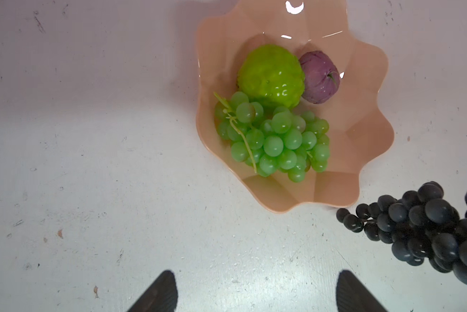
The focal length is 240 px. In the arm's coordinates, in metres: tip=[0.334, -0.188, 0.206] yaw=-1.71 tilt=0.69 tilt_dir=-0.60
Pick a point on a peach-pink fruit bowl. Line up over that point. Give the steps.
Peach-pink fruit bowl: pixel (375, 62)
Going straight down, the gripper lands at: (194, 221)
Error right in the image: about 0.216 m
Error up in the image: about 0.183 m
Image right, in the arm's axes = (cos(yaw), sin(yaw)) = (cos(-1.71), sin(-1.71)) = (-0.139, -0.990)
Image up, in the arm's axes = (-sin(yaw), cos(yaw)) = (0.990, -0.139)
Move = error right * image right + error up * image up = 0.216 * (-0.139, -0.990) + 0.183 * (0.990, -0.139) = (0.151, -0.239) m
Goal = tip + move = (0.334, -0.188) + (0.151, -0.239) = (0.485, -0.427) m
Distance to move = sqrt(0.151^2 + (-0.239)^2) = 0.283 m
Lined up before the move (within 0.02 m)? 0.283 >= 0.02, so no
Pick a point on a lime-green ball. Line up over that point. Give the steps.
Lime-green ball: pixel (271, 74)
Going straight down, the gripper lands at: (194, 221)
Error right in the image: about 0.063 m
Error up in the image: about 0.141 m
Image right, in the arm's axes = (cos(yaw), sin(yaw)) = (cos(-1.71), sin(-1.71)) = (-0.139, -0.990)
Image up, in the arm's axes = (-sin(yaw), cos(yaw)) = (0.990, -0.139)
Move = error right * image right + error up * image up = 0.063 * (-0.139, -0.990) + 0.141 * (0.990, -0.139) = (0.131, -0.082) m
Goal = tip + move = (0.334, -0.188) + (0.131, -0.082) = (0.465, -0.270) m
Distance to move = sqrt(0.131^2 + (-0.082)^2) = 0.155 m
Lined up before the move (within 0.02 m)? 0.155 >= 0.02, so no
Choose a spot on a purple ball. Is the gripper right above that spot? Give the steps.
Purple ball: pixel (319, 77)
Going straight down, the gripper lands at: (194, 221)
Error right in the image: about 0.132 m
Error up in the image: about 0.154 m
Image right, in the arm's axes = (cos(yaw), sin(yaw)) = (cos(-1.71), sin(-1.71)) = (-0.139, -0.990)
Image up, in the arm's axes = (-sin(yaw), cos(yaw)) = (0.990, -0.139)
Move = error right * image right + error up * image up = 0.132 * (-0.139, -0.990) + 0.154 * (0.990, -0.139) = (0.134, -0.152) m
Goal = tip + move = (0.334, -0.188) + (0.134, -0.152) = (0.468, -0.340) m
Distance to move = sqrt(0.134^2 + (-0.152)^2) = 0.203 m
Lined up (within 0.02 m)? 0.203 >= 0.02, so no
